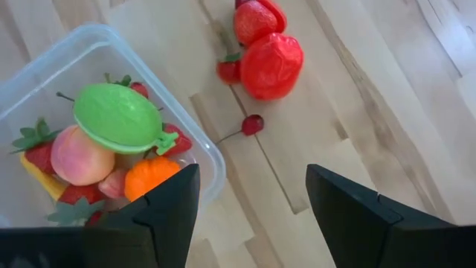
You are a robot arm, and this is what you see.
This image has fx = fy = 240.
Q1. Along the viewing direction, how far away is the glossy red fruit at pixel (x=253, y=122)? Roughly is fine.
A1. about 23 cm

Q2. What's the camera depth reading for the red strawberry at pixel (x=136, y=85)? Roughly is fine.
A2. about 22 cm

